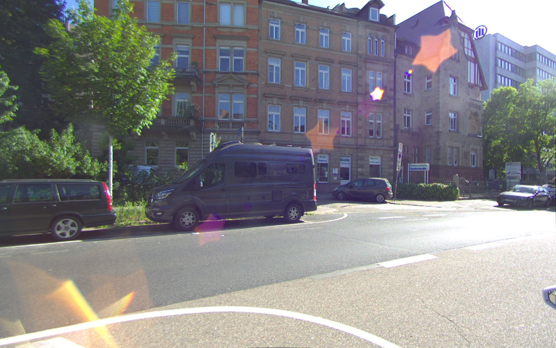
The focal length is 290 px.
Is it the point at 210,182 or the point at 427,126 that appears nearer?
the point at 210,182

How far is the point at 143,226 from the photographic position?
937 centimetres

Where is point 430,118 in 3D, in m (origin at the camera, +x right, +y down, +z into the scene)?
(15.25, -5.61, 28.95)

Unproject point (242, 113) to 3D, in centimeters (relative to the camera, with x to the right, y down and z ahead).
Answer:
(-309, -495, 2354)

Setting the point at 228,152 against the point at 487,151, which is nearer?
the point at 228,152

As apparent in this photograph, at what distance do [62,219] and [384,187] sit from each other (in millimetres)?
17480

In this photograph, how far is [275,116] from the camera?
2700cm

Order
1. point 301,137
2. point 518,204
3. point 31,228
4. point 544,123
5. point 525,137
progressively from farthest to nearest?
point 525,137, point 544,123, point 301,137, point 518,204, point 31,228

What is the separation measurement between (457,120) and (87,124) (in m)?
33.2

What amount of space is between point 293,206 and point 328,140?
1653 centimetres

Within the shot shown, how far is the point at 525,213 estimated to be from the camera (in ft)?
49.3

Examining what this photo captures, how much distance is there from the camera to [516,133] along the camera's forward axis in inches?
1455

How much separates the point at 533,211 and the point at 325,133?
50.0ft

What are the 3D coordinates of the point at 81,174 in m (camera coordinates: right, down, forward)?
(-9.39, -0.06, 13.46)

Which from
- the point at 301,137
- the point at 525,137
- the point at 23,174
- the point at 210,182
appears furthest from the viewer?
the point at 525,137

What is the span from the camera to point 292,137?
2472 cm

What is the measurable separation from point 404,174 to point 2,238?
2973 centimetres

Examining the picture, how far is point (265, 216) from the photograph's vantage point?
9.77 m

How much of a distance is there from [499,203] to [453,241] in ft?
58.1

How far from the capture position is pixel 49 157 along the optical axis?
36.5 ft

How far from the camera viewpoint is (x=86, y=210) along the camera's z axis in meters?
7.14

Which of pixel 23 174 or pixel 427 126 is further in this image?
pixel 427 126

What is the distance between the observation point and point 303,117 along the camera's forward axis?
82.8 feet
